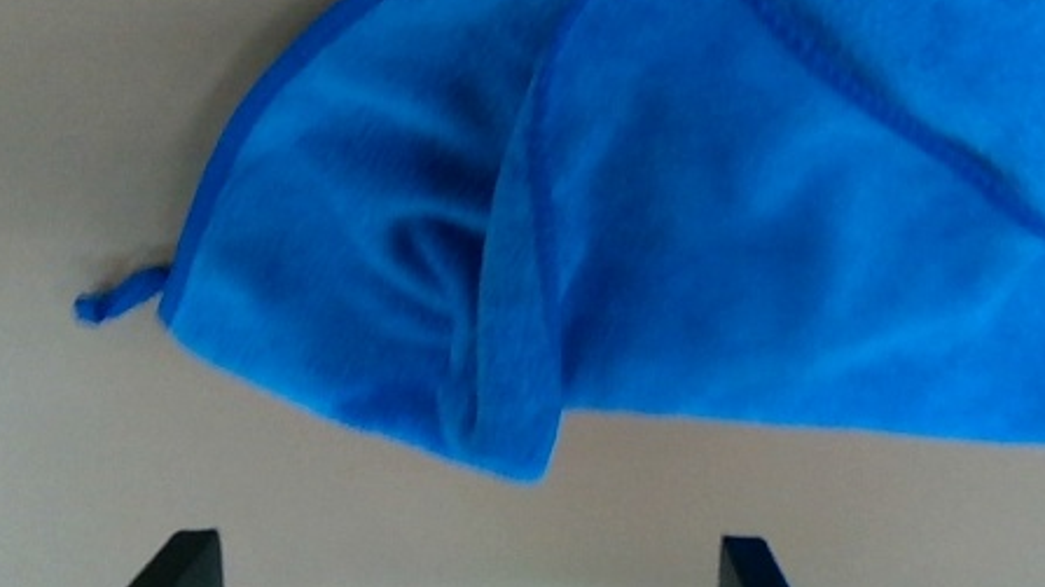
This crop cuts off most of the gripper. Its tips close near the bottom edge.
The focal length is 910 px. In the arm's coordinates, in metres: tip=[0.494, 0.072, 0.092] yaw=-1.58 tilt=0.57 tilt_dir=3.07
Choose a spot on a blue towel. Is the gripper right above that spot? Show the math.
Blue towel: pixel (831, 146)
Where the gripper would land: (501, 287)
Offset right in the picture ≈ 0.077 m
Offset up in the picture ≈ 0.033 m
Picture right, in the arm's axes = (cos(yaw), sin(yaw)) = (cos(-1.58), sin(-1.58)) = (-0.009, -1.000)
Picture up, in the arm's axes = (-sin(yaw), cos(yaw)) = (1.000, -0.009)
Move = offset right × picture right + offset up × picture up = 0.077 × (-0.009, -1.000) + 0.033 × (1.000, -0.009) = (0.032, -0.077) m
Target = tip + move = (0.494, 0.072) + (0.032, -0.077) = (0.526, -0.005) m
Distance to move = √(0.032² + (-0.077)²) = 0.083 m
Lined up (within 0.02 m)? 0.083 ≥ 0.02, so no
